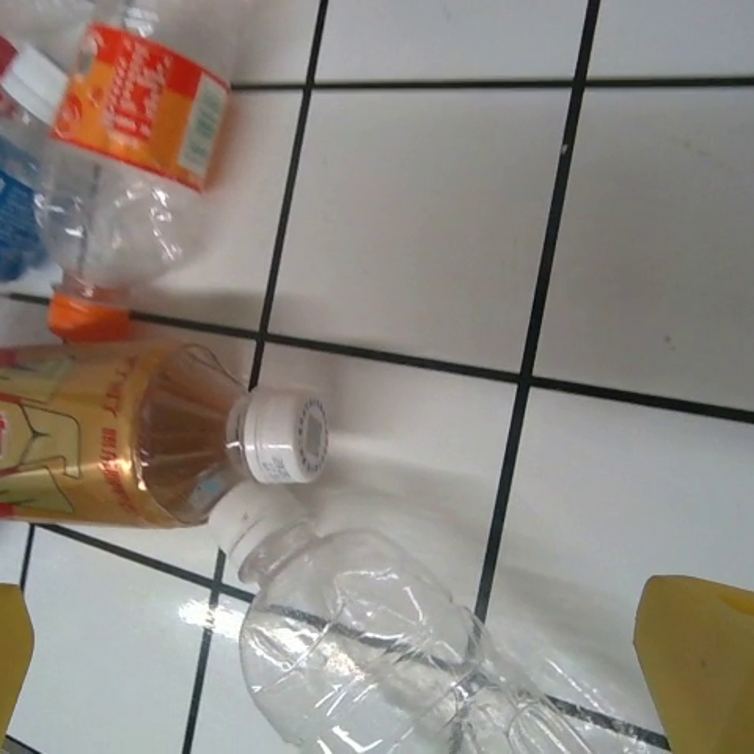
**Question:** In the picture, would the white cap at pixel x=283, y=439 be moved right or left to get to the bottle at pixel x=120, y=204? Format: JSON
**Answer:** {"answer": "left"}

**Question:** Picture the gripper moving 0.1 m forward the way it points: would its fingertips end up past the bottle? Format: JSON
**Answer:** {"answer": false}

**Question:** To place the bottle at the white cap at pixel x=283, y=439, would a person move it down or up in the picture? Format: JSON
**Answer:** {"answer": "down"}

